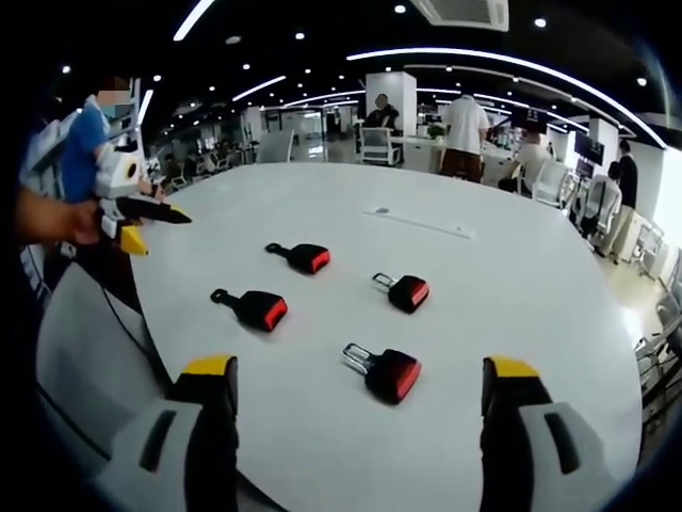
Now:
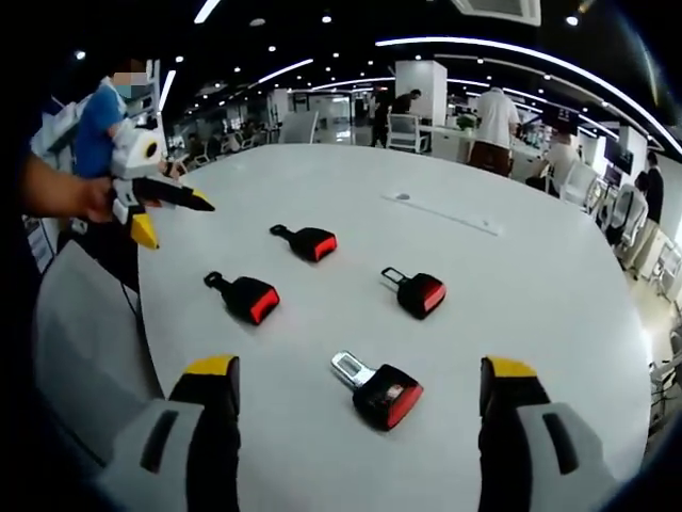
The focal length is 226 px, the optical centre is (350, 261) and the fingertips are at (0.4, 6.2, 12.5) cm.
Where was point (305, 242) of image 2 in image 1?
[301, 257]
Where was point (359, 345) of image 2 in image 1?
[362, 337]
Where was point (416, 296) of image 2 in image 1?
[404, 293]
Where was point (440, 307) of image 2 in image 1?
[426, 302]
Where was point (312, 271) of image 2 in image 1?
[311, 282]
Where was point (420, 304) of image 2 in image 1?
[408, 300]
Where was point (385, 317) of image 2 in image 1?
[379, 313]
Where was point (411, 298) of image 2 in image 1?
[401, 296]
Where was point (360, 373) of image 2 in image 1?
[367, 359]
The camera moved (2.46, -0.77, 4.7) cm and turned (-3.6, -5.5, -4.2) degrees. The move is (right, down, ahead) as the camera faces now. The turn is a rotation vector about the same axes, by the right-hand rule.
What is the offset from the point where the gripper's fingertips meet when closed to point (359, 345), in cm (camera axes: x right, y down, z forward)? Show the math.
Same point in image 1: (362, 337)
Lens distortion: small
Corrected for the turn = (362, 337) rotated by (3.6, 5.5, 4.2) degrees = (378, 324)
Parallax in y = 324 - 345 = -21 px
Pixels from centre = 324 - 261 = 63 px
Depth = (focal length * move down - pixels from centre * move ahead) / parallax = (226 * (-0.77) - 63 * 4.7) / (-21) = (-174.02 - 296.1) / (-21) = -470.12 / (-21) = 22.4 cm
Right of the camera ~ 1.0 cm
Down from the camera ~ 8.7 cm
Offset = (right, down, depth) - fingertips = (1.0, 8.7, 22.4) - (0.4, 6.2, 12.5) = (0.6, 2.5, 9.9) cm
Between the fingers? no
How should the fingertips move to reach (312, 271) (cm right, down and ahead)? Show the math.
Same point in image 1: (311, 282)
Lens distortion: small
Corrected for the turn = (311, 282) rotated by (3.6, 5.5, 4.2) degrees = (332, 266)
Parallax in x = 332 - 312 = 20 px
Pixels from centre = 332 - 350 = -18 px
Depth = (focal length * move right - pixels from centre * move ahead) / parallax = (226 * 2.46 - (-18) * 4.7) / 20 = (555.96 - (-84.6)) / 20 = 640.56 / 20 = 32.0 cm
Right of the camera = (x - centre x) * depth / focal length = (312 - 350) * 32.0 / 226 = -5.4 cm
Down from the camera = (y - centre y) * depth / focal length = (271 - 261) * 32.0 / 226 = 1.4 cm
Offset = (right, down, depth) - fingertips = (-5.4, 1.4, 32.0) - (0.4, 6.2, 12.5) = (-5.8, -4.8, 19.5) cm
Between the fingers? no
